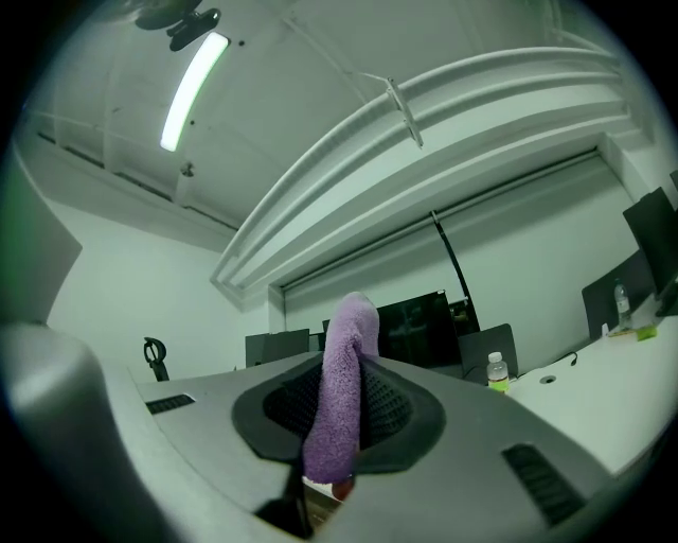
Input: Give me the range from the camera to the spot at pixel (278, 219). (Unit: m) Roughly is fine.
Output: 1.25 m
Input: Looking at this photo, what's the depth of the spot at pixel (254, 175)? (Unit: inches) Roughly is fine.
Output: 81 in
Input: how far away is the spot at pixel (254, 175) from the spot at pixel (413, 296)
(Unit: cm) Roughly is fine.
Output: 269 cm
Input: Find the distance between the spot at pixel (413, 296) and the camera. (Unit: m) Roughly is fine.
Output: 1.05 m
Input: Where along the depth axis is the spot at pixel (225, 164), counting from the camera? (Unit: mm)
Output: 1775 mm
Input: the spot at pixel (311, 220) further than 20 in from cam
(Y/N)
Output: Y
